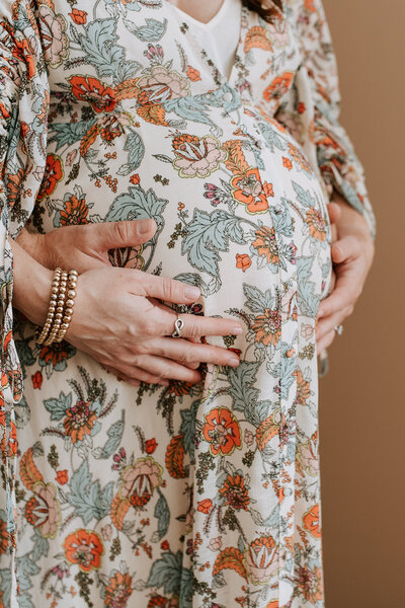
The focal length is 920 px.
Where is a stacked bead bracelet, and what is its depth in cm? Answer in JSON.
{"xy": [59, 307], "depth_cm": 74.0}
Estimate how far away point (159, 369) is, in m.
0.777
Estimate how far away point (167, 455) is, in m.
0.807
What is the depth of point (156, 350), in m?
0.772
